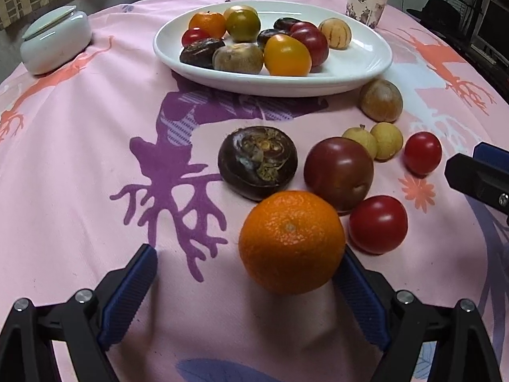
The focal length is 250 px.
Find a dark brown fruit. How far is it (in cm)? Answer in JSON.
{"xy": [257, 162], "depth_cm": 12.4}
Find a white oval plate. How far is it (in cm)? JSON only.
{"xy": [363, 60], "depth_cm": 22.4}
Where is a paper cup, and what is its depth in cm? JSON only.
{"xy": [368, 3], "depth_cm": 25.6}
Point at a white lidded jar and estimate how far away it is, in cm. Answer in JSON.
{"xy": [55, 38], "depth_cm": 24.4}
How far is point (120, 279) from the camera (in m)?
0.081
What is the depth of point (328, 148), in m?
0.120
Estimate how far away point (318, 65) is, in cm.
20.0
